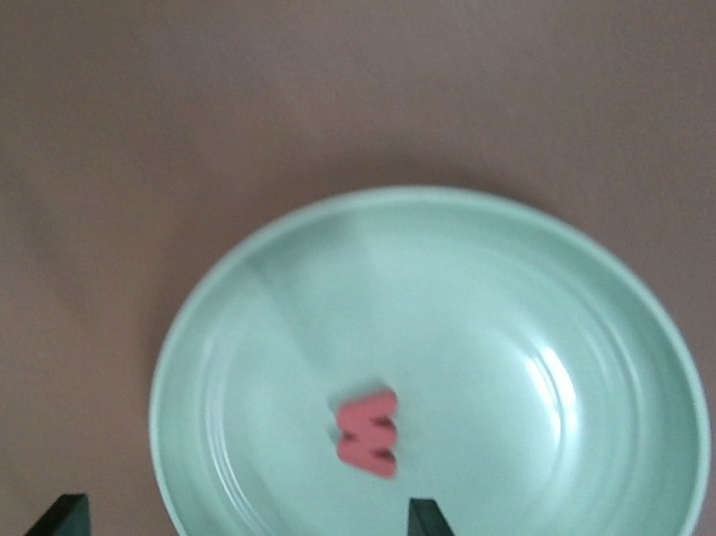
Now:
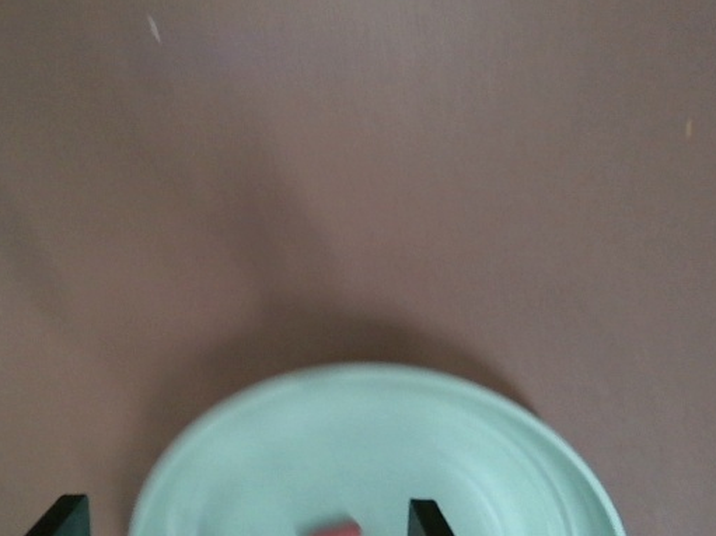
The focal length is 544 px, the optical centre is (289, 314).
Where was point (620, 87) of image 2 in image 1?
out of view
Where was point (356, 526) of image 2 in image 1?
[390, 391]
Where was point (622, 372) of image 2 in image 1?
[696, 201]
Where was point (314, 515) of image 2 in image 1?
[344, 379]
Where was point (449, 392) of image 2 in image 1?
[491, 222]
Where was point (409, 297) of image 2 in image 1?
[445, 124]
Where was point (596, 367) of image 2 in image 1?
[663, 196]
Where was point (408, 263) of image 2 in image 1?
[443, 84]
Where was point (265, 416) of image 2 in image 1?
[288, 261]
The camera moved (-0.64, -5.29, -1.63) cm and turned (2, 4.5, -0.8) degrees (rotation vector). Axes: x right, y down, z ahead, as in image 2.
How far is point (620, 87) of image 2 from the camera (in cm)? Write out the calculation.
In image 1: out of view, so can't triangulate
Depth by eye ≈ 18.8 cm
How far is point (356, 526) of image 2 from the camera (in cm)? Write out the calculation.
In image 1: (390, 391)
Lens distortion: small
Corrected for the turn = (390, 391) rotated by (-2, -4.5, 0.8) degrees = (346, 411)
Disparity in y = 411 − 526 = -115 px
Pixels from centre = 411 − 314 = 97 px
Depth = (focal length × move down − pixels from centre × move ahead) / disparity = (544 × (-5.29) − 97 × (-1.63)) / (-115) = (-2877.76 − (-158.11)) / (-115) = -2719.65 / (-115) = 23.6 cm
